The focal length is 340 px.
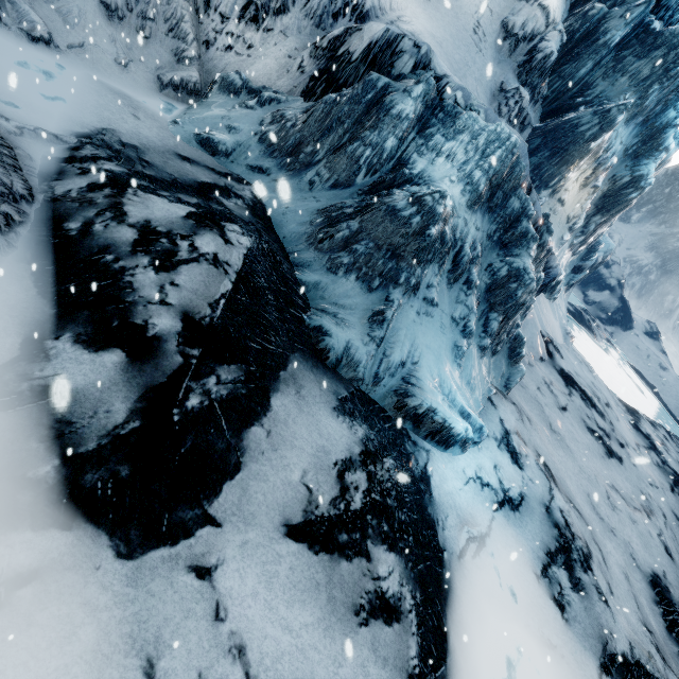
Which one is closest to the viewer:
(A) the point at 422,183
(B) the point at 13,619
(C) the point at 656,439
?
(B) the point at 13,619

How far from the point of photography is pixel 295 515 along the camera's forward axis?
462cm

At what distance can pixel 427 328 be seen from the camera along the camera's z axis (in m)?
8.95

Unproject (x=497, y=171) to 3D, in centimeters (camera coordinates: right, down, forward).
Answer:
(451, -481, 971)

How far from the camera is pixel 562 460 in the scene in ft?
38.8

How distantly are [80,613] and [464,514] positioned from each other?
6.67 m

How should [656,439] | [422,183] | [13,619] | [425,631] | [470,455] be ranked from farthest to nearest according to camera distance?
1. [656,439]
2. [422,183]
3. [470,455]
4. [425,631]
5. [13,619]

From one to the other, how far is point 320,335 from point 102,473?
4169mm

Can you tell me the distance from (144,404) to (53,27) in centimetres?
978

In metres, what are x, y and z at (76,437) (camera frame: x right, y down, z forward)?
(-2.99, 1.12, 3.86)

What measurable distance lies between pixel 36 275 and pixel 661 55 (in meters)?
29.8

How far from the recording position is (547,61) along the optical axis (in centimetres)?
1733

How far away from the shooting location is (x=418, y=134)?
9594 mm

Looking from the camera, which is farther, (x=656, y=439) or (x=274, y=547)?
(x=656, y=439)

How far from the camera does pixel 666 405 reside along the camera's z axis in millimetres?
38156

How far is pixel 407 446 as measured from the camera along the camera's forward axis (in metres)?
7.10

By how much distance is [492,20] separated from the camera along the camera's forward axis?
16922 mm

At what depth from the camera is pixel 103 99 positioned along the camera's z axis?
25.8 feet

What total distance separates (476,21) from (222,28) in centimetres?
1324

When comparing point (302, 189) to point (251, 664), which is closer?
point (251, 664)

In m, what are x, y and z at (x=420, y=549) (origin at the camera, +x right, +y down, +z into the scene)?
(1.35, 3.50, 5.66)

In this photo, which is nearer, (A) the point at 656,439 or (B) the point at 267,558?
(B) the point at 267,558

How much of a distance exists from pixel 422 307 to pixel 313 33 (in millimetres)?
9711
